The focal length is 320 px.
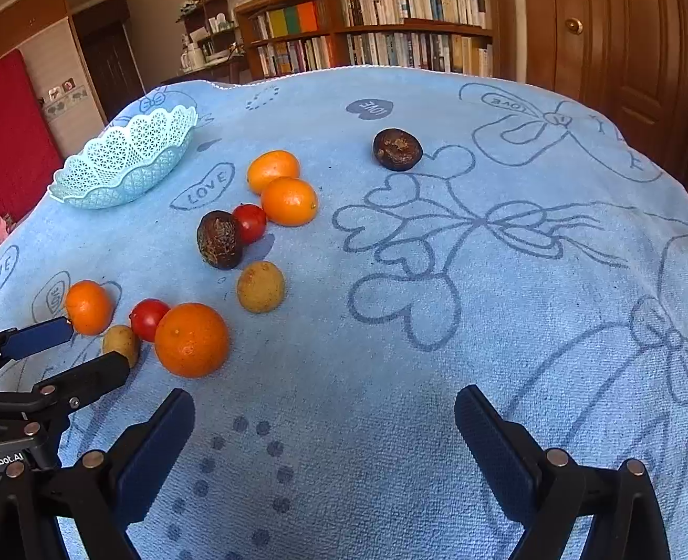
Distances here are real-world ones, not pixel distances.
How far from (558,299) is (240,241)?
19.6 centimetres

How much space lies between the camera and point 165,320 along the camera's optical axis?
14.3cm

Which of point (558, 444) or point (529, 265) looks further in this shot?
point (529, 265)

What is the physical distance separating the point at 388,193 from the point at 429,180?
0.123 ft

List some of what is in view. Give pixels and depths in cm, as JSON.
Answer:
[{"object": "blue towel", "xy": [432, 372], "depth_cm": 14.1}]

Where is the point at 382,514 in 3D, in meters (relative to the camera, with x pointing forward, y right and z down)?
(0.100, 0.016, 0.089)

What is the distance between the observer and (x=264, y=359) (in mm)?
156

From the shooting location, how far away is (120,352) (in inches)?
5.89

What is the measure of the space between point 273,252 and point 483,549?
0.673ft

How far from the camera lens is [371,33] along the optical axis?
3.919ft

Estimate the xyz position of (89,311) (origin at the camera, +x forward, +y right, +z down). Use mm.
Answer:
(167, -170, 19)

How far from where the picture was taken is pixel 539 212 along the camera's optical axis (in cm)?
21.1

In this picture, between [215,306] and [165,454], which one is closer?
[165,454]

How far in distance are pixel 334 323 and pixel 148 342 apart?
0.12m

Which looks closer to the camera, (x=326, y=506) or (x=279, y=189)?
(x=326, y=506)

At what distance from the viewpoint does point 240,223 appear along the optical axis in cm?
20.9

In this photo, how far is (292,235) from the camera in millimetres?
222

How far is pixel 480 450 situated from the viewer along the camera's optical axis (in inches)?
3.33
